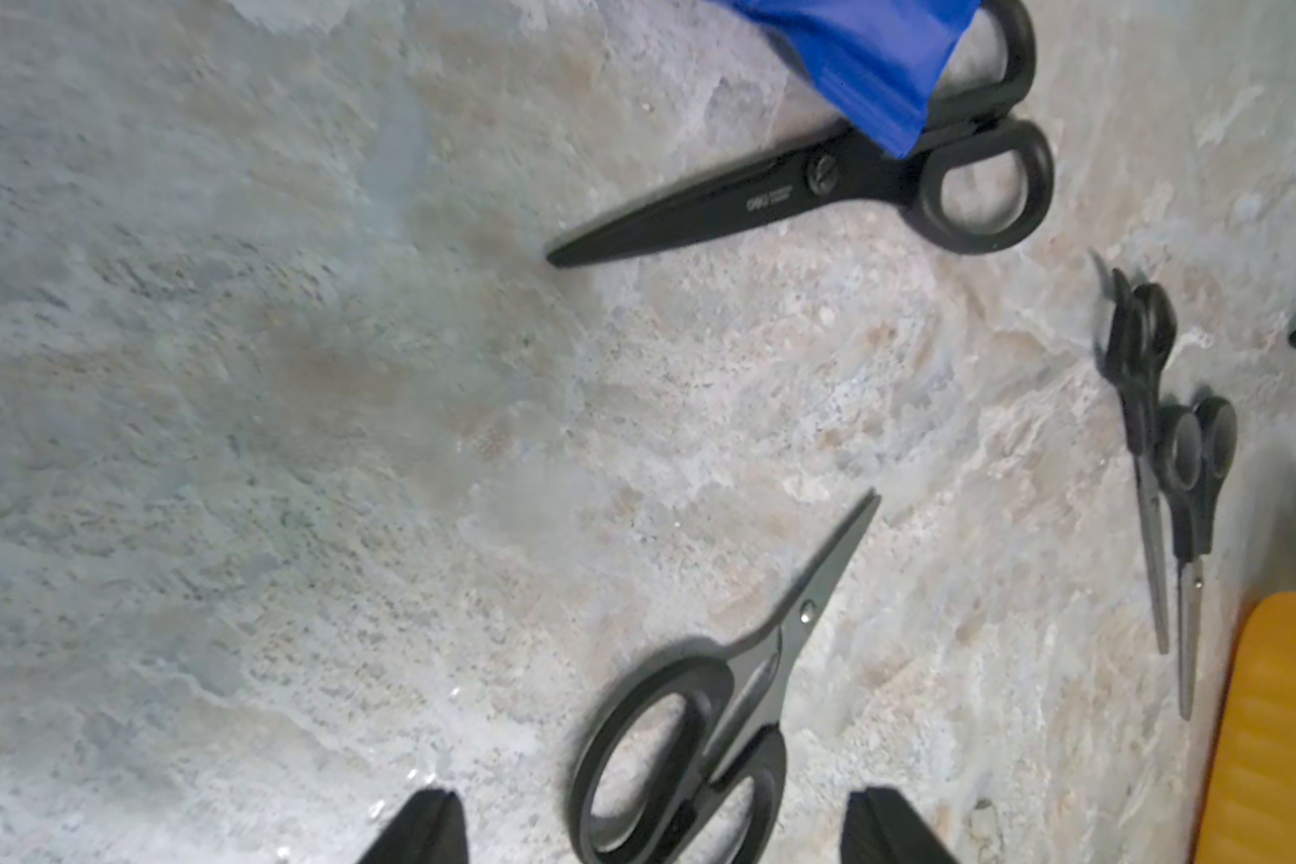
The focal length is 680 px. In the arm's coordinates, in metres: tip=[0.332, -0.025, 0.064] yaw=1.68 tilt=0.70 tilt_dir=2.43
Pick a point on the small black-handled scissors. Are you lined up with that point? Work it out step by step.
Small black-handled scissors: pixel (724, 748)
Where the gripper would land if lowered vertically: (513, 688)
Error right in the image ≈ 0.053 m
Error up in the image ≈ -0.023 m
Image right, in the arm's axes = (cos(yaw), sin(yaw)) = (cos(1.68), sin(1.68)) = (-0.109, 0.994)
Image up, in the arm's axes = (-sin(yaw), cos(yaw)) = (-0.994, -0.109)
Move = error right × image right + error up × image up = 0.053 × (-0.109, 0.994) + (-0.023) × (-0.994, -0.109) = (0.017, 0.055) m
Target = tip + move = (0.332, -0.025) + (0.017, 0.055) = (0.349, 0.030) m
Length of the move = √(0.017² + 0.055²) = 0.058 m
Lined up (within 0.02 m)? 0.058 ≥ 0.02, so no
